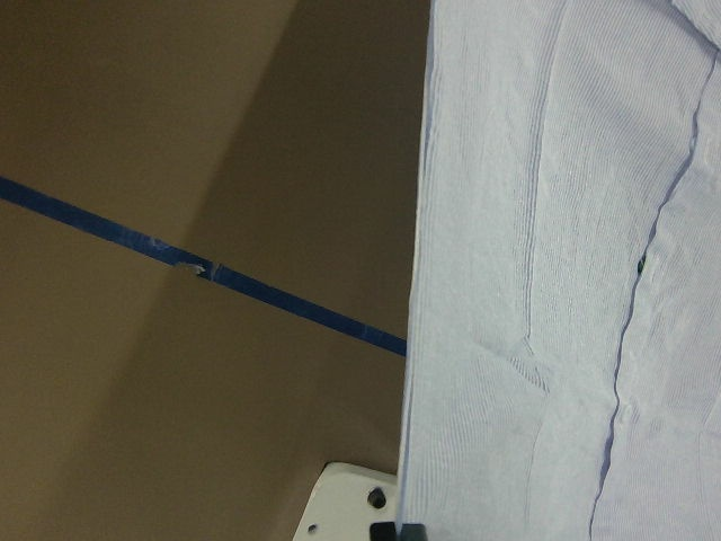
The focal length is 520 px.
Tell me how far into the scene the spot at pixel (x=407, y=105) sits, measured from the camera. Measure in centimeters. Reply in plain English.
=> The camera is separated from the spot at pixel (x=407, y=105) by 31.1 centimeters.
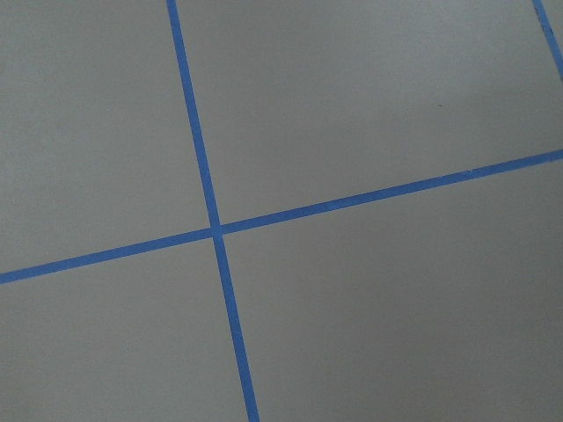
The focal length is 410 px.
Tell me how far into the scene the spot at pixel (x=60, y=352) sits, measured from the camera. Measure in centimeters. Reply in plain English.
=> The camera is separated from the spot at pixel (x=60, y=352) by 38.9 centimeters.
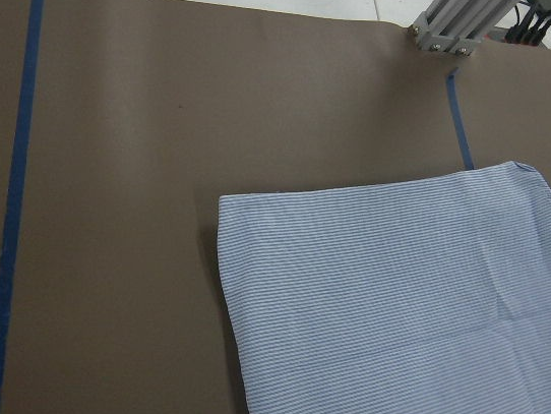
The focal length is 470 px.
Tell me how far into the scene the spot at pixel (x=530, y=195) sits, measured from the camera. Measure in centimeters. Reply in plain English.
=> The camera is separated from the spot at pixel (x=530, y=195) by 46.8 centimeters.
